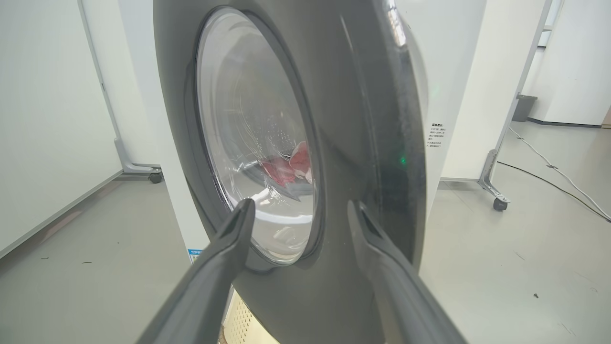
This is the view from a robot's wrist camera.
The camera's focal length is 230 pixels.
Checking: how far is pixel 450,59 from my camera right now? [cm] Reply in plain English. Answer: The distance between the lens and pixel 450,59 is 37.7 centimetres.
is pixel 136,137 closer than 240 centimetres to the camera
(yes/no) Answer: yes
Please tell me the depth of pixel 551,123 as seen from the camera. [cm] Reply in plain English. Answer: The distance from the camera to pixel 551,123 comes out to 238.1 centimetres.
Is pixel 527,279 located more distant from the camera compared to pixel 87,133? (yes/no) Answer: no
